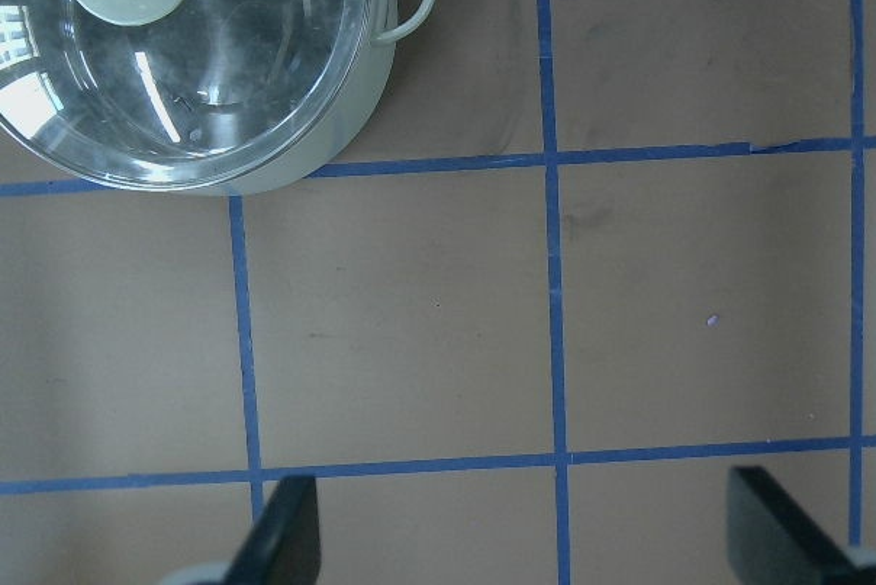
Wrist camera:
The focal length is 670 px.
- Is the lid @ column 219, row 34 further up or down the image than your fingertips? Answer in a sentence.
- The lid @ column 219, row 34 is further up in the image.
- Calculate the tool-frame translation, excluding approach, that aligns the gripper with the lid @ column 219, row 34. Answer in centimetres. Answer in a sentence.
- To line the gripper up with the lid @ column 219, row 34 in its own frame, it should move 18.0 cm left and 16.7 cm up.
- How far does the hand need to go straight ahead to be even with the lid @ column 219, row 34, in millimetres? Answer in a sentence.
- Along where the gripper points, the separation between its tips and the lid @ column 219, row 34 is 308 mm.
